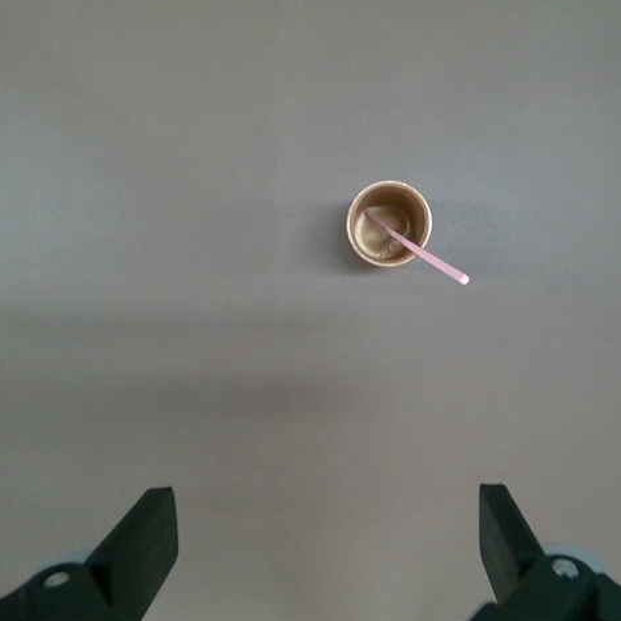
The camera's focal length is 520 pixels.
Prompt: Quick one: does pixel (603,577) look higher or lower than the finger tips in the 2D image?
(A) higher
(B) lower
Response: (B)

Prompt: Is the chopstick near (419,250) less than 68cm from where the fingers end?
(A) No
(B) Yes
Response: (B)

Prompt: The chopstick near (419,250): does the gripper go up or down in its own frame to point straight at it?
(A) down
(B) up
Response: (B)

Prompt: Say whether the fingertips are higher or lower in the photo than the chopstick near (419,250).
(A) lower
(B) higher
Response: (A)

